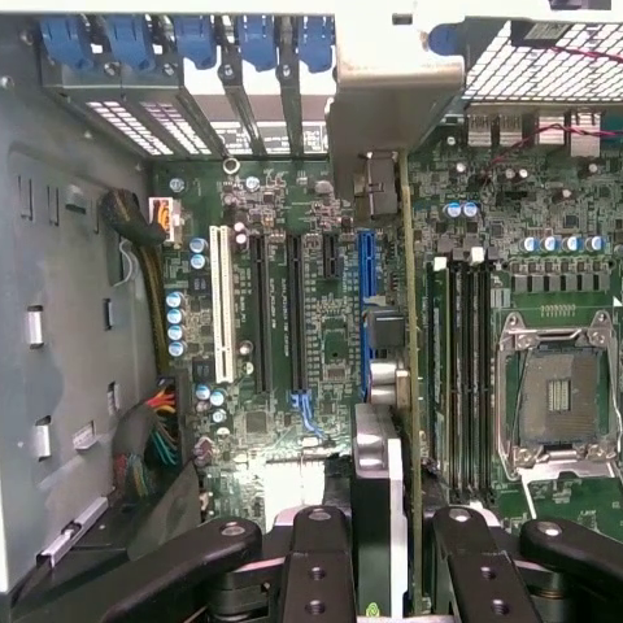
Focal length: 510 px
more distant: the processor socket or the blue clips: the processor socket
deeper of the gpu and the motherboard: the motherboard
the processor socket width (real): 75 millimetres
